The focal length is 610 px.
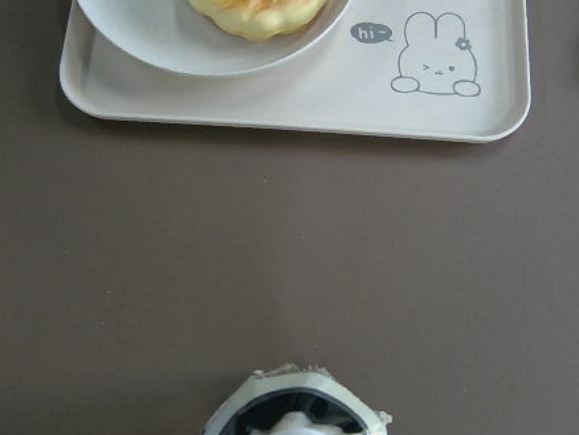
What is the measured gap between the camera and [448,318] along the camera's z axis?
371 millimetres

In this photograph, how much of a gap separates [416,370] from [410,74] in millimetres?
191

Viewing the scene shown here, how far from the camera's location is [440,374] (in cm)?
36.3

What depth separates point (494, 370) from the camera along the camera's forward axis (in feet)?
1.193

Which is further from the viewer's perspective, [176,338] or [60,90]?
[60,90]

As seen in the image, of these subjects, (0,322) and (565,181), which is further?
(565,181)

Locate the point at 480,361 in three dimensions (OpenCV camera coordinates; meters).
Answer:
(0.113, 0.085, 0.365)

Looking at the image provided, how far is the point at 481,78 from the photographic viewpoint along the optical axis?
40.7 centimetres

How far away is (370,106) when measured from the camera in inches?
15.82

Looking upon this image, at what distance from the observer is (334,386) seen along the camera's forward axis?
202mm

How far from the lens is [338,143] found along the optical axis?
0.398m

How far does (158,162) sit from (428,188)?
0.174 metres

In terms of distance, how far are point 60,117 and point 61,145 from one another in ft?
0.064

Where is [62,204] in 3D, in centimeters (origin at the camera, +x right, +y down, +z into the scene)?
(-14.2, -0.8, 38.6)

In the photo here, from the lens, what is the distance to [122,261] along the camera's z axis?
37.8cm

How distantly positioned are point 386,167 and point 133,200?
0.163 meters

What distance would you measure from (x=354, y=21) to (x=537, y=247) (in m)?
0.192

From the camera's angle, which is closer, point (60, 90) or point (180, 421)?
point (180, 421)

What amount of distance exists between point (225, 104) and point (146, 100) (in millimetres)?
52

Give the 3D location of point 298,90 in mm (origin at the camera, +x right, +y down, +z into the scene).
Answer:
(6, -84, 404)

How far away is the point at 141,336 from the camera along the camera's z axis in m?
0.367
